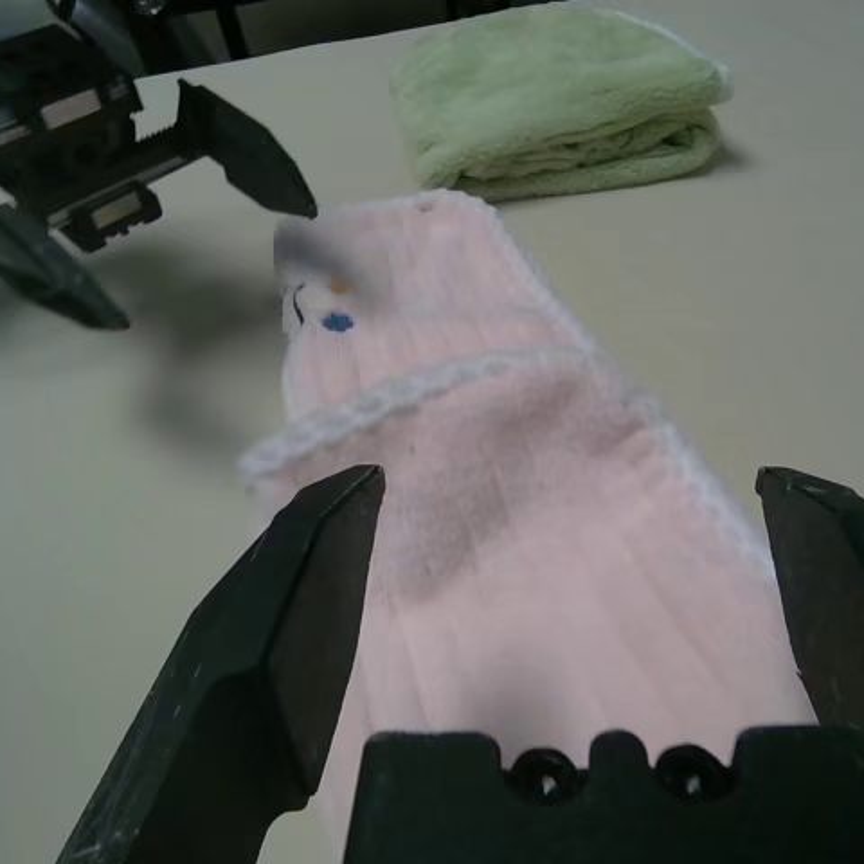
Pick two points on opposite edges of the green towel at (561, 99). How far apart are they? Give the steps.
Real size ≈ 17.9 cm
Edges: (400, 115), (728, 83)
Size in the image = sqrt((728 - 400)^2 + (115 - 83)^2) = 330 px
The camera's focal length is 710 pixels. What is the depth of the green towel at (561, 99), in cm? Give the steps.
Depth = focal length * real size / size in the image = 710 * 17.9 / 330 = 38.5 cm
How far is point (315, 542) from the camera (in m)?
0.10
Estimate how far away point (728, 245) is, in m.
0.34
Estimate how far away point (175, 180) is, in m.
0.42
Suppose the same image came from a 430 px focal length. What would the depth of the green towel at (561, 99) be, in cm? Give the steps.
Depth = focal length * real size / size in the image = 430 * 17.9 / 330 = 23.3 cm
